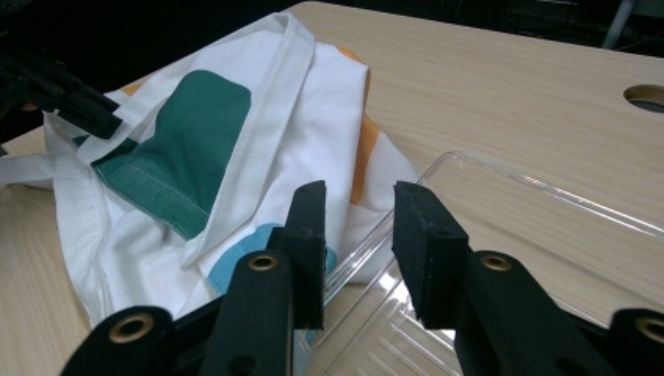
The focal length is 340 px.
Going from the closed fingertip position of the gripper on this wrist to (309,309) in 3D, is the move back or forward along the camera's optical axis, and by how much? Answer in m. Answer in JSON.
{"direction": "back", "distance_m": 0.035}

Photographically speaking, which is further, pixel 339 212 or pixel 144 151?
pixel 144 151

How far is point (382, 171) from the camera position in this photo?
245 mm

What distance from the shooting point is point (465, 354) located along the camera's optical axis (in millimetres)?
70

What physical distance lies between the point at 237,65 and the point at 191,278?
15.9 centimetres

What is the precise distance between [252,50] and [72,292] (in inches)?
8.74

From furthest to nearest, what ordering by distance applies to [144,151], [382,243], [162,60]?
[162,60], [144,151], [382,243]

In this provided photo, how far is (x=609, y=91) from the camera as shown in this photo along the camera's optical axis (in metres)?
0.326

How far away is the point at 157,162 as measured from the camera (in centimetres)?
25.8

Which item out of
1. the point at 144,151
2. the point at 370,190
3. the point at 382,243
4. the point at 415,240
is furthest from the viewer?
the point at 144,151

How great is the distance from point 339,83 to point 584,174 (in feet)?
0.659

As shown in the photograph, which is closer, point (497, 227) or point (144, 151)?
point (497, 227)

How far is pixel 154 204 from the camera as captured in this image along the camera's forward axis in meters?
0.247

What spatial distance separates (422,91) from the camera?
1.204 feet

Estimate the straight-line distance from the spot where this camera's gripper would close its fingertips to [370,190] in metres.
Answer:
0.134

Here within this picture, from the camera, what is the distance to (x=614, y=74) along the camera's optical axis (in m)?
0.344

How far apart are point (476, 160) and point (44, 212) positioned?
38.7 cm

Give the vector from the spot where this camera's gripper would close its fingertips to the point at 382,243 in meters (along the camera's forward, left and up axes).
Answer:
(0.112, -0.025, -0.030)

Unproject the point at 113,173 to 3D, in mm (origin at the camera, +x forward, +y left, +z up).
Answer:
(273, 176, 12)

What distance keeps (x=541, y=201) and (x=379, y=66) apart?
0.827ft

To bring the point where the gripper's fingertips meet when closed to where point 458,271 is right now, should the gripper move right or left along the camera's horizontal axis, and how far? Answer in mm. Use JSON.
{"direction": "right", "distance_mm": 19}

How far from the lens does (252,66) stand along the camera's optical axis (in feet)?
0.829

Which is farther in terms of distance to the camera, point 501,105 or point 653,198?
point 501,105

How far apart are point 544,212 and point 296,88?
0.192 m

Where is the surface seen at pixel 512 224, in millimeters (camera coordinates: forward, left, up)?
(236, -126, -26)

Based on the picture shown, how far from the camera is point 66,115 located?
29.0 centimetres

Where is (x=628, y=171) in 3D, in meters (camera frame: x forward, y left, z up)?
(0.254, -0.224, 0.012)
